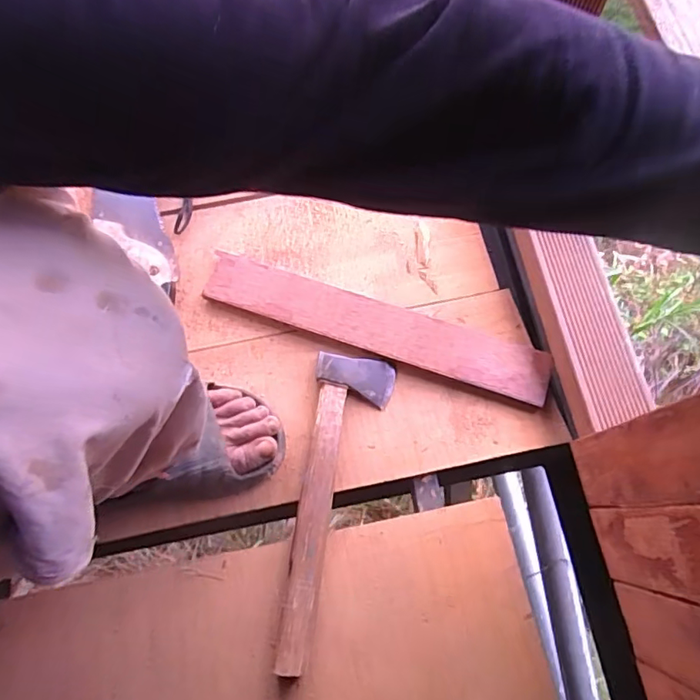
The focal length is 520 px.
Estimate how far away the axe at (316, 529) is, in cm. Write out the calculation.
Edges: (343, 355), (296, 681)
Actual span: about 33.9 cm
Apparent span = sqrt((343 - 296)^2 + (681 - 355)^2) = 329 px
Depth = focal length * actual span / apparent span = 520 * 33.9 / 329 = 53.6 cm
